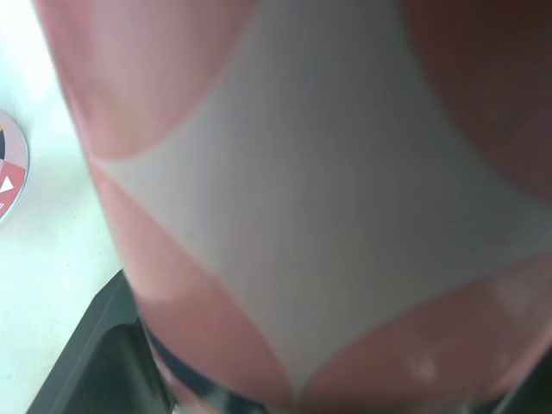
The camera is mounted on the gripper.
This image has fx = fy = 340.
closest to lens, pixel x=316, y=254 or pixel x=53, y=255 ... Pixel x=316, y=254.
pixel x=447, y=54 or pixel x=18, y=272 nearer camera ... Pixel x=447, y=54.
pixel x=407, y=80 depth ... 4.3 cm.
camera-to-pixel x=97, y=18 distance ... 5.2 cm.
pixel x=375, y=201 distance from lens ... 4.6 cm.
